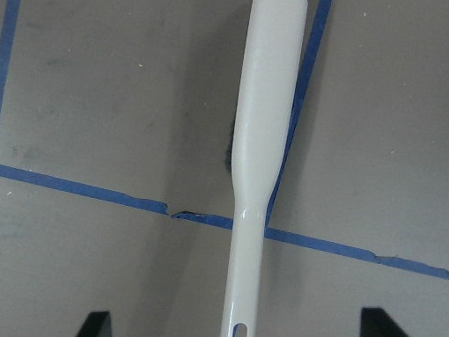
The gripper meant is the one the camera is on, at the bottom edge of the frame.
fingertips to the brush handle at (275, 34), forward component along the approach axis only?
around 13.4 centimetres

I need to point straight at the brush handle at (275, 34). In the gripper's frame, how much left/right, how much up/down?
right 3.7 centimetres, up 14.1 centimetres

